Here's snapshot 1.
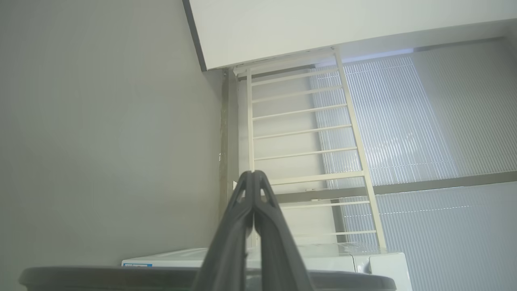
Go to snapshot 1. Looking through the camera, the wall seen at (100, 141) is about 583mm away.
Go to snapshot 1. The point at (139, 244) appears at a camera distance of 656mm.
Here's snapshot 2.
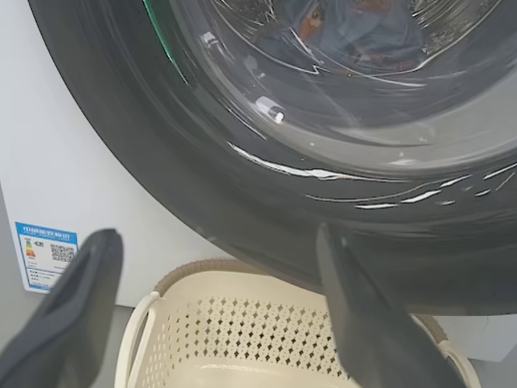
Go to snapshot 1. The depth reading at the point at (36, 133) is 427mm.
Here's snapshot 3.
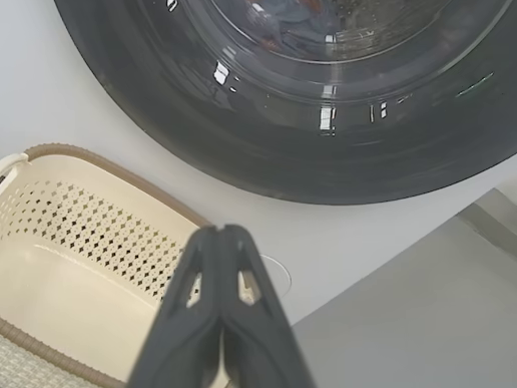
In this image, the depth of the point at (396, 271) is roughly 1058mm.
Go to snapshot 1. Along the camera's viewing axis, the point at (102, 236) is 542mm out.
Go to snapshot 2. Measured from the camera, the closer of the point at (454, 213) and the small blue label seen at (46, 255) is the point at (454, 213).
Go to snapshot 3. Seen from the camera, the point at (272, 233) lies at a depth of 586mm.
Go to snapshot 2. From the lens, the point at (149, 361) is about 450mm away.
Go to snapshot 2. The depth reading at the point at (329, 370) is 568mm.
